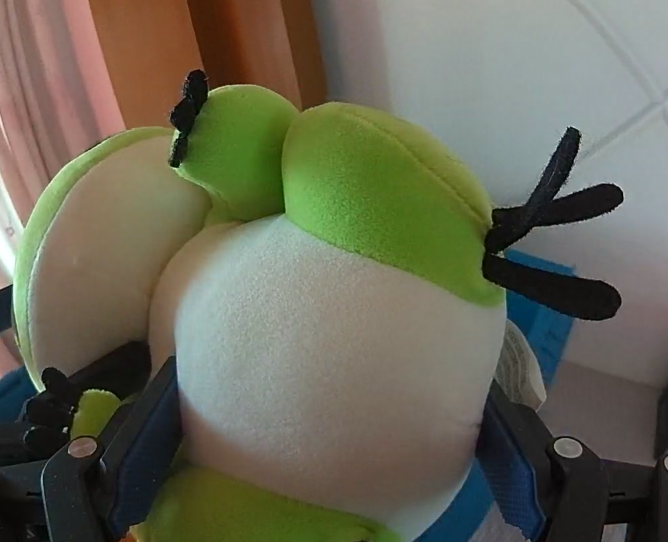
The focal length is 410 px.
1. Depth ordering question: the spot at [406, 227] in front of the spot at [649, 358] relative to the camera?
yes
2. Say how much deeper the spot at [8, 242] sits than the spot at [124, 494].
874 mm
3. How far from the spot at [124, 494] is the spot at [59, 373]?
48 mm
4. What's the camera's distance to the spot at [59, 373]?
94 mm
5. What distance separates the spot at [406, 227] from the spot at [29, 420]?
108 mm
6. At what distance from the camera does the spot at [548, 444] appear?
76 mm
